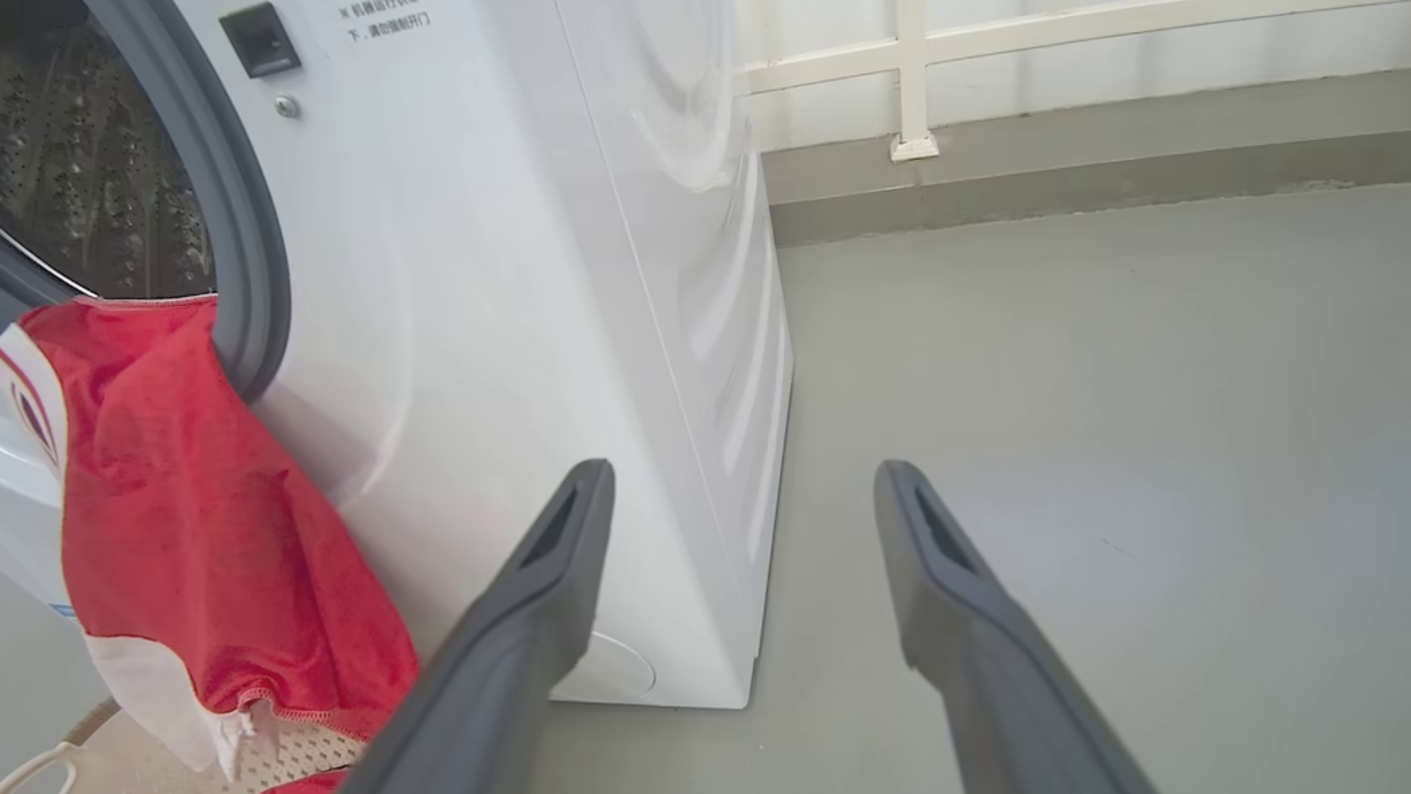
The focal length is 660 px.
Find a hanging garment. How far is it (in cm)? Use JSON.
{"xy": [188, 523], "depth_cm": 33.2}
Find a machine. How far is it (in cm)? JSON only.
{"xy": [536, 226], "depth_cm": 22.5}
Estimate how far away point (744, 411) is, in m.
0.456
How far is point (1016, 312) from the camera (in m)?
0.732
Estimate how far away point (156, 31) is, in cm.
21.9
